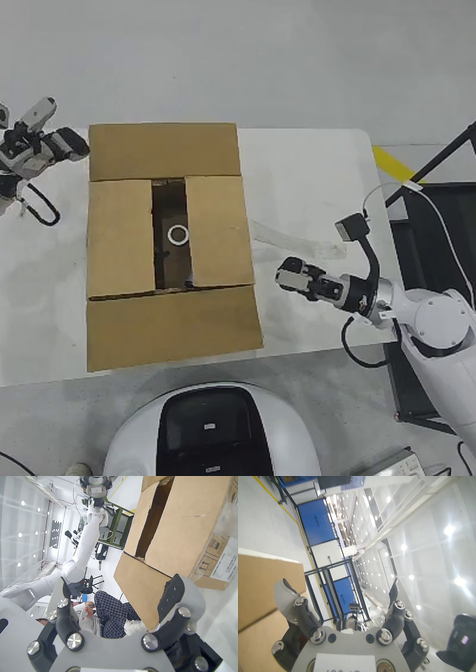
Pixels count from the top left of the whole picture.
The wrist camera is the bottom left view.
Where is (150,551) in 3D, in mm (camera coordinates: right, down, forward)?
(81, -58, 260)

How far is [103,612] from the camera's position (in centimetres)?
89.0

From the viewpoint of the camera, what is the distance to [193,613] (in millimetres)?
72

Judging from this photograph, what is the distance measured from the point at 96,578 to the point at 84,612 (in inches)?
118.31

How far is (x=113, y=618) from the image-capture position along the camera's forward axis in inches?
33.55

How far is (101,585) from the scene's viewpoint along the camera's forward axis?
3.406m

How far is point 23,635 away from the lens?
0.863ft

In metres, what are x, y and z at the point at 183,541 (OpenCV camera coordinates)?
(0.120, -0.060, 0.185)

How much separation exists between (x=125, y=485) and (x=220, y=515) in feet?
12.472

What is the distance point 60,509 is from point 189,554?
7.086m

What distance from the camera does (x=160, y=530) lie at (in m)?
0.239

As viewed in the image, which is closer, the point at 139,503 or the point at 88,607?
the point at 139,503

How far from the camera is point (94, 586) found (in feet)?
12.485

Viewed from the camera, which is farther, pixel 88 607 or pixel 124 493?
pixel 124 493

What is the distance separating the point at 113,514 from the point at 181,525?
1936 millimetres

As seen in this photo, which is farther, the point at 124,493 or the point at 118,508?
the point at 124,493

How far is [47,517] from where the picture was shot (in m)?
5.255

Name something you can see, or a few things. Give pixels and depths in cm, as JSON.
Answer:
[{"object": "box", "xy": [175, 528], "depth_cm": 20.1}]
